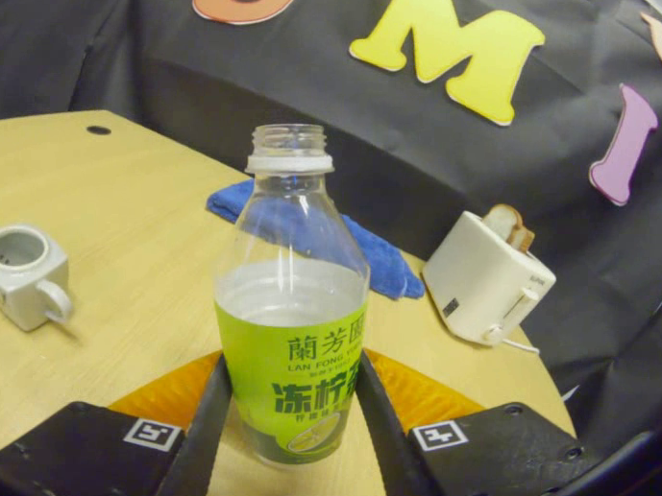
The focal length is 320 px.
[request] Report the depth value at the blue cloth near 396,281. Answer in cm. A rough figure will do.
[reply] 44cm
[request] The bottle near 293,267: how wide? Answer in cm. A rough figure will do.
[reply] 6cm
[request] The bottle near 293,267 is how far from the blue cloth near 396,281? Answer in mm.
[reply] 372mm
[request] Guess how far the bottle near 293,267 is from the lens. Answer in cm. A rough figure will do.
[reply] 11cm
